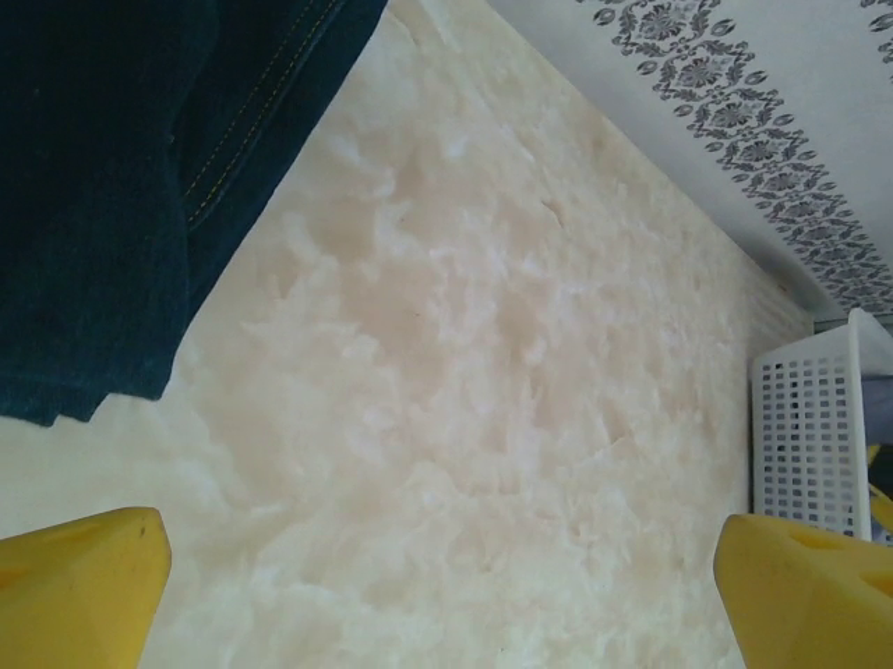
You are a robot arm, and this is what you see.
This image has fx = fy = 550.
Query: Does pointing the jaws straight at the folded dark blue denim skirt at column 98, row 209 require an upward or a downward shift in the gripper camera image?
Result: up
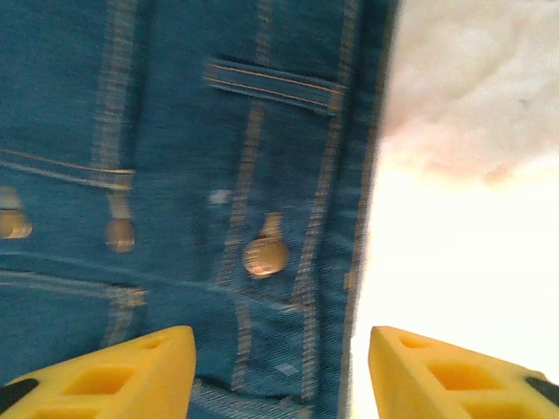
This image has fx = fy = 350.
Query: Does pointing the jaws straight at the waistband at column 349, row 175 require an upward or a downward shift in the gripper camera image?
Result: up
